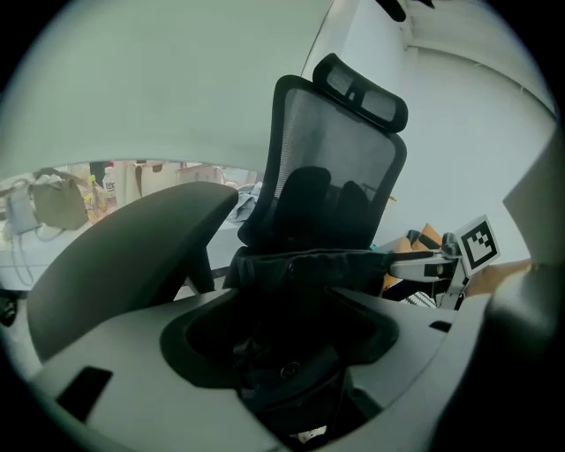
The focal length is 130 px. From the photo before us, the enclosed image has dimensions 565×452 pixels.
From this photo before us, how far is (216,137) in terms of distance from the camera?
1.668 ft

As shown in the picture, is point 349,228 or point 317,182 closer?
point 317,182

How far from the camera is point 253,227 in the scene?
0.402 meters

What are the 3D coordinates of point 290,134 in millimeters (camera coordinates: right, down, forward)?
(23, -260, 343)

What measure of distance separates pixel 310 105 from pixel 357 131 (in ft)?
0.595

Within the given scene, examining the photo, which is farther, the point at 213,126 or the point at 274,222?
the point at 213,126

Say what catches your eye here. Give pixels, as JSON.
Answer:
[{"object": "black bag", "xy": [309, 264]}]

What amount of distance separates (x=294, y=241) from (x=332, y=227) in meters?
0.135

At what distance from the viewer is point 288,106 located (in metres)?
0.321

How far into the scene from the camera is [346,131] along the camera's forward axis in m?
0.366

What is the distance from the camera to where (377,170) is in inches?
16.21

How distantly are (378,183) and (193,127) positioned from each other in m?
0.774

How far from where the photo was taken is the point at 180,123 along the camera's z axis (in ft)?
1.275

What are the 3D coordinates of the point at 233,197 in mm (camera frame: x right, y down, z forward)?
(-52, -29, 136)

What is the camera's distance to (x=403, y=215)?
106.2 centimetres

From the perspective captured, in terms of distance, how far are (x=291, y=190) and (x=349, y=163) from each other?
0.217m

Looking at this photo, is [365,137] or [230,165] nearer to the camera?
[365,137]

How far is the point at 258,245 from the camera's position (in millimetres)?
440
